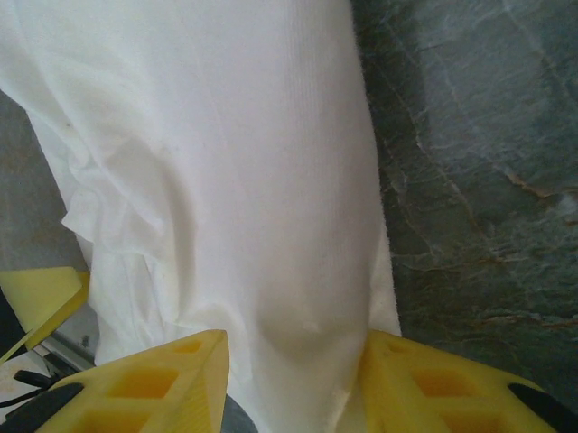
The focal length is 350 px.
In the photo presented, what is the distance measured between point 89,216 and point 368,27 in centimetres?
16.9

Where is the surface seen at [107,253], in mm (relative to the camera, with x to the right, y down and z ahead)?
(-99, 22, 188)

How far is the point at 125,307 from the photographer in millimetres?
194

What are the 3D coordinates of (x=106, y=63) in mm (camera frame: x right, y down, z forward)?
(-70, -56, 131)

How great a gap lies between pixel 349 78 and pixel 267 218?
44 mm

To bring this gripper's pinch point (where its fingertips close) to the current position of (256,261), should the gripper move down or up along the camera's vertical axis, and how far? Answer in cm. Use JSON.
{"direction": "up", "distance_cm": 2.0}

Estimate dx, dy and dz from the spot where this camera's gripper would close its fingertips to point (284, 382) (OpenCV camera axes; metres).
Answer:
(-0.003, 0.016, 0.014)

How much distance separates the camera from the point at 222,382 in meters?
0.088

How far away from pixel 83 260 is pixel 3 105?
0.448ft

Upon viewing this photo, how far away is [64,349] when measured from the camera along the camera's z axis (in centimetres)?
39.0

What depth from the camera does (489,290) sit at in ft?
0.276

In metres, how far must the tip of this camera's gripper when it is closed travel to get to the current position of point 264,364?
0.023

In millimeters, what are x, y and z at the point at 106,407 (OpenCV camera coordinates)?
(-31, 32, 58)

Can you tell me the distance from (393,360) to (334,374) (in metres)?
0.029

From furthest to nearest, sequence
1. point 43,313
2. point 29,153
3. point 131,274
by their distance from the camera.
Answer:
1. point 29,153
2. point 43,313
3. point 131,274

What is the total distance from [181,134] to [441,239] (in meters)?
0.094

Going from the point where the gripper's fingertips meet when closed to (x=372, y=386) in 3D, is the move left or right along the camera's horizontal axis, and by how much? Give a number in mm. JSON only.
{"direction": "right", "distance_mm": 18}

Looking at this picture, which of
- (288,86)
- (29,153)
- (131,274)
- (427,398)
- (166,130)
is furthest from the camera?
(29,153)

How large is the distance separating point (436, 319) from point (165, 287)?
108 millimetres

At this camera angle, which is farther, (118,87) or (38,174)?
(38,174)

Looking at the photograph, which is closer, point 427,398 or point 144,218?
point 427,398

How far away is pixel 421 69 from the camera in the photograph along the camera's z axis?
78 mm

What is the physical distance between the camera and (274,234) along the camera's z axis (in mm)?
103

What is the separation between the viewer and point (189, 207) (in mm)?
140

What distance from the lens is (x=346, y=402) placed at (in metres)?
0.097

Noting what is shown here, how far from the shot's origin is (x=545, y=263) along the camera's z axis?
0.075 meters

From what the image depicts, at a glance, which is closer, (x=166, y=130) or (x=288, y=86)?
(x=288, y=86)
